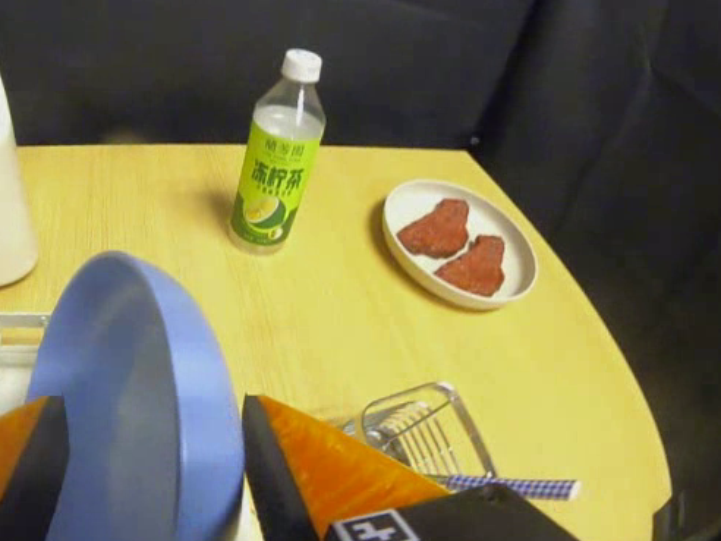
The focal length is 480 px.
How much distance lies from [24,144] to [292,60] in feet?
1.313

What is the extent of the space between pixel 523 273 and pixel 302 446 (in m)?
0.488

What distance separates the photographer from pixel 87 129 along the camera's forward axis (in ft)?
1.672

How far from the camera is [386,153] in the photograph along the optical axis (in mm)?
672

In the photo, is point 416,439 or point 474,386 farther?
point 474,386

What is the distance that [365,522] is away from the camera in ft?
0.250

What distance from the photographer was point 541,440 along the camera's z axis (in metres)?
0.403

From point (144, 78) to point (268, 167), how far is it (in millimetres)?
283

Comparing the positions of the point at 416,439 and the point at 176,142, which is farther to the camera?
the point at 176,142

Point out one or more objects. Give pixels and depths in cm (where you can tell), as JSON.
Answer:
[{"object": "wooden table", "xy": [126, 197], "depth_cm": 43.1}, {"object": "spoon", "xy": [515, 486]}, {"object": "small wire basket", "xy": [419, 424]}, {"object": "green-labelled bottle", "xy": [276, 160], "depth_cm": 36.6}, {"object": "blue plate", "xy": [156, 431]}]

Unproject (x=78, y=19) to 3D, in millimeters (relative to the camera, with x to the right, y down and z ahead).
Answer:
(-289, -323, 393)

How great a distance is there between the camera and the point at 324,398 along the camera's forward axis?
368mm

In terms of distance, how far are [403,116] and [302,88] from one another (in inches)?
19.94

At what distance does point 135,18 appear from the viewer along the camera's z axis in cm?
43.1

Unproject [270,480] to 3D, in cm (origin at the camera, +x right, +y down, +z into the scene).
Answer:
(-1.6, 5.6, 10.1)

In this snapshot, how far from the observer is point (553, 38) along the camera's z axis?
82.6 cm

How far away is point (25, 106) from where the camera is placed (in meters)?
0.437

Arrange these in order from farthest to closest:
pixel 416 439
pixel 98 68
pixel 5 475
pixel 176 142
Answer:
pixel 176 142 > pixel 98 68 > pixel 416 439 > pixel 5 475
